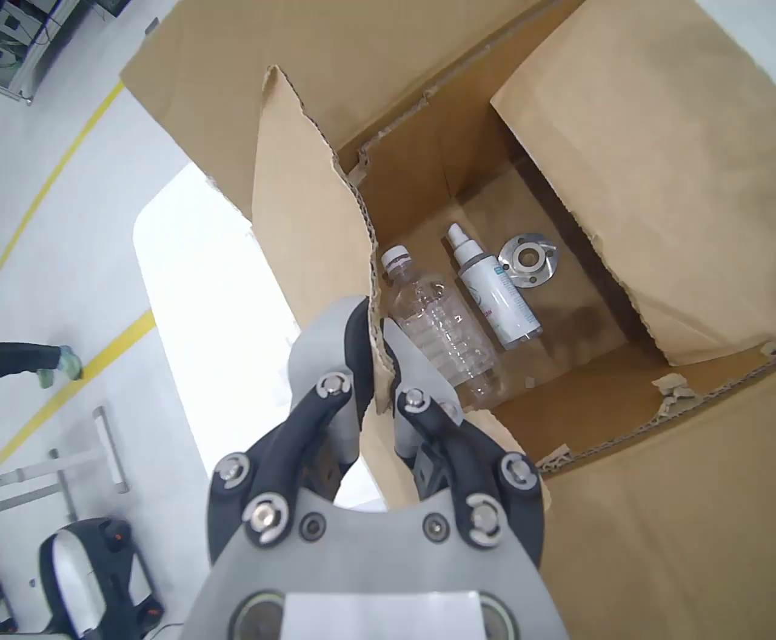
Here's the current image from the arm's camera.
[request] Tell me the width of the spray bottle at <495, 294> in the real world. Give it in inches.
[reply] 1.5 inches.
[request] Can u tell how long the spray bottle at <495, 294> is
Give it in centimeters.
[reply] 14.4 centimeters.
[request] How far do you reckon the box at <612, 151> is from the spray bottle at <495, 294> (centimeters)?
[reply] 13.8 centimeters.
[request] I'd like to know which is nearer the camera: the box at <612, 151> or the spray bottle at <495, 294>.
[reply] The box.
